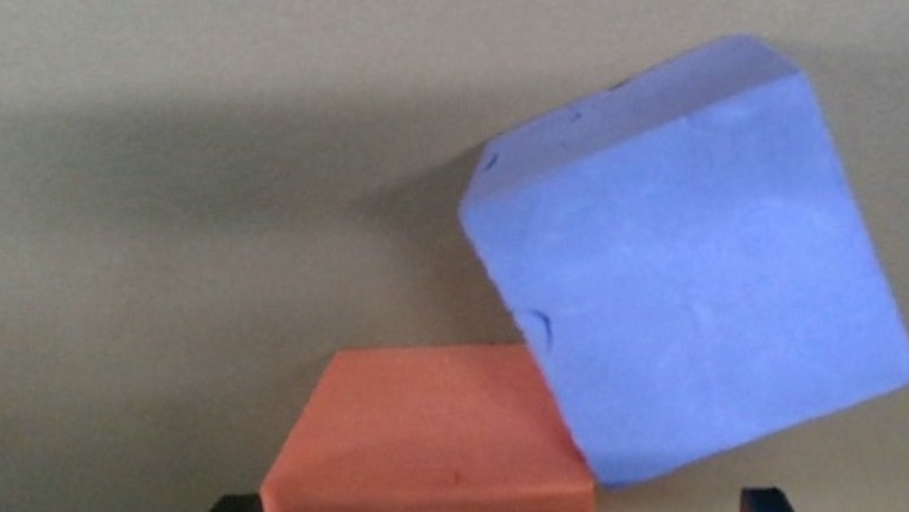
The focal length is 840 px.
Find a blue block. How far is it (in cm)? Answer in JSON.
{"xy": [669, 233], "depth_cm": 13.4}
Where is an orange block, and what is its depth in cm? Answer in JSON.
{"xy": [428, 491], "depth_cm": 14.8}
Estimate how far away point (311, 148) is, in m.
0.191
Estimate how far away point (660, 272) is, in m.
0.136
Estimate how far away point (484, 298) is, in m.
0.201
